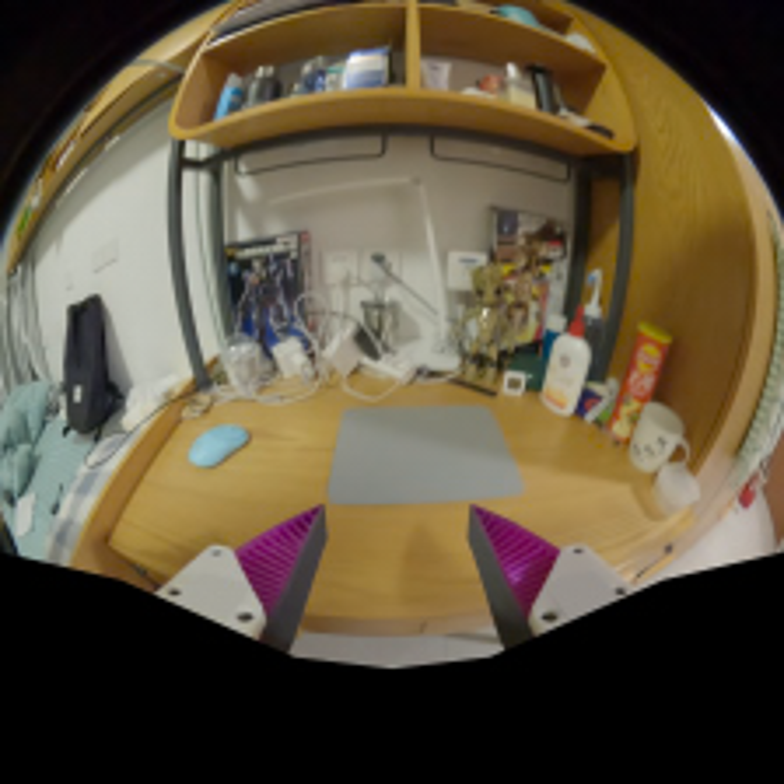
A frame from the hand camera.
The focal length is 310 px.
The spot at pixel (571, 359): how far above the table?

about 115 mm

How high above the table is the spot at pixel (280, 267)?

about 233 mm

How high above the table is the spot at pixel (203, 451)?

about 24 mm

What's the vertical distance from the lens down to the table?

about 313 mm

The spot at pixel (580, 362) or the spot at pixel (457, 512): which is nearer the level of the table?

the spot at pixel (457, 512)

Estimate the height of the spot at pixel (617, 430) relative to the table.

about 20 mm

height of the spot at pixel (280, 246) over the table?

about 281 mm

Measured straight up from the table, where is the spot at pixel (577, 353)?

about 129 mm

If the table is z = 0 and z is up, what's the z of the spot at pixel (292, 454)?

about 0 mm

